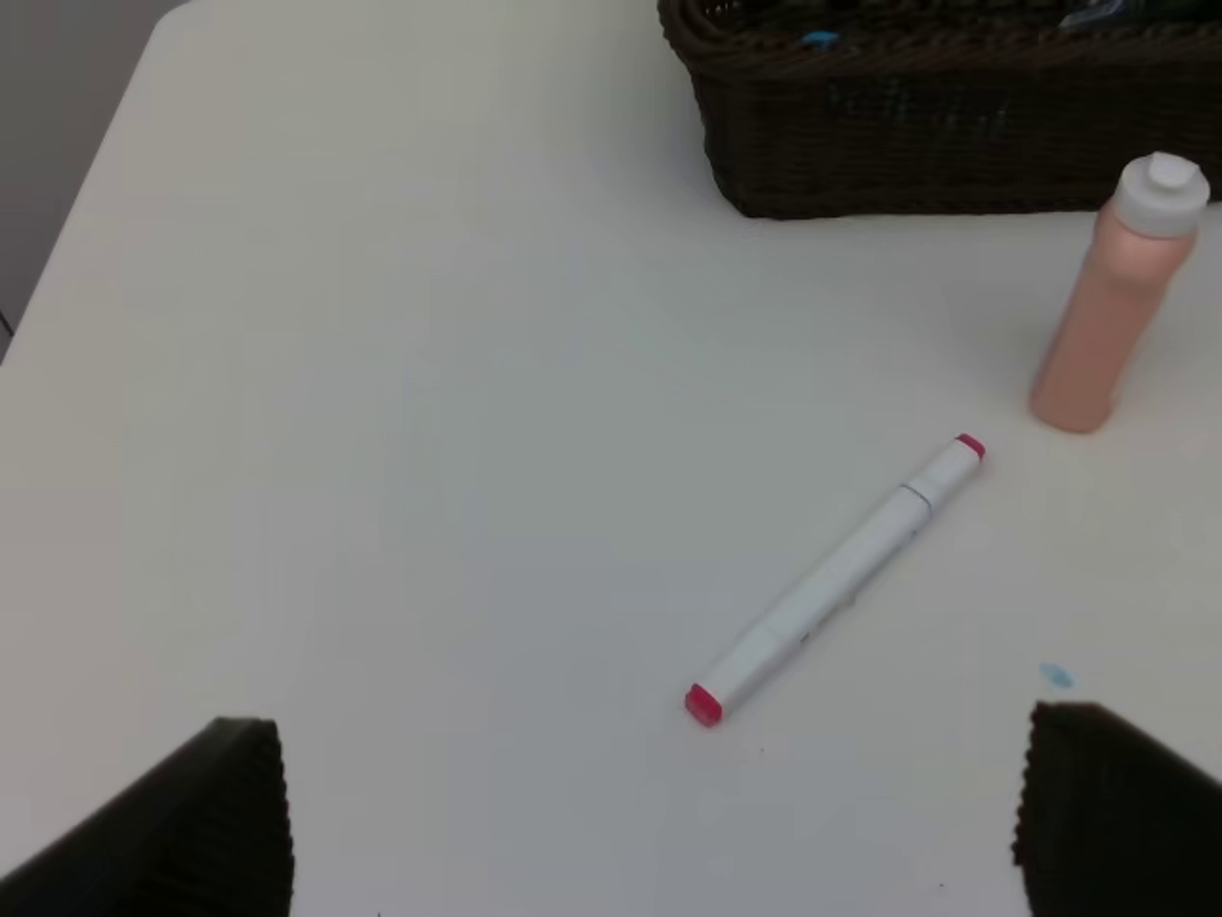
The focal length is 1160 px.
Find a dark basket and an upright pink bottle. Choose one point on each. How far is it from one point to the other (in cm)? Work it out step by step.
Dark basket: at (917, 134), depth ≈ 48.7 cm
Upright pink bottle: at (1112, 308), depth ≈ 42.0 cm
Difference across the image ≈ 9.7 cm
Depth difference = 48.7 - 42.0 = 6.7 cm
Distance = sqrt(difference across the image^2 + depth difference^2) = sqrt(9.7^2 + 6.7^2) = 11.8 cm
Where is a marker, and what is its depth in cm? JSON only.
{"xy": [835, 579], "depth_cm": 42.0}
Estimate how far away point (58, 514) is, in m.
0.45
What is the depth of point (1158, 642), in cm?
41.3
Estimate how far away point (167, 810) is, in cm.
9.8
